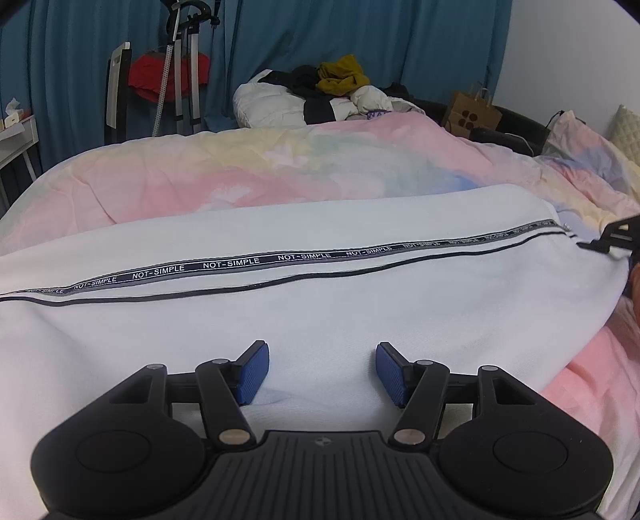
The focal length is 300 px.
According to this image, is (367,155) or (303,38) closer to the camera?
(367,155)

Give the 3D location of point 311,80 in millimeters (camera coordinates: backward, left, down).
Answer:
(-1132, 60, -877)

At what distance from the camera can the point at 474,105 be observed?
52.51 inches

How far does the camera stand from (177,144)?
0.45 meters

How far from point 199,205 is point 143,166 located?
0.551 ft

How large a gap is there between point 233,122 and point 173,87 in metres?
0.37

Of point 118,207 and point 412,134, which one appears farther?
point 412,134

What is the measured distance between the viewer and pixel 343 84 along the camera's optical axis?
1054 mm

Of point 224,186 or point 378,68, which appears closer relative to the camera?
point 224,186

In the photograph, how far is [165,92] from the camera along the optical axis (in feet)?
3.33

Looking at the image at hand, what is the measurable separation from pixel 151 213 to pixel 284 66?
4.630 ft

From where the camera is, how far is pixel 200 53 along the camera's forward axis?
109.2 cm

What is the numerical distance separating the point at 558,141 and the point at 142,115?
6.373 ft

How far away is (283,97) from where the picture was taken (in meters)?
1.06

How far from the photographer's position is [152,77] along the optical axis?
100.7 centimetres

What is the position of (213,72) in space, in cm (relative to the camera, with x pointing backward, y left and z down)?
(-119.8, 57.4, -105.0)

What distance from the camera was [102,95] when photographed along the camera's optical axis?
1.03m

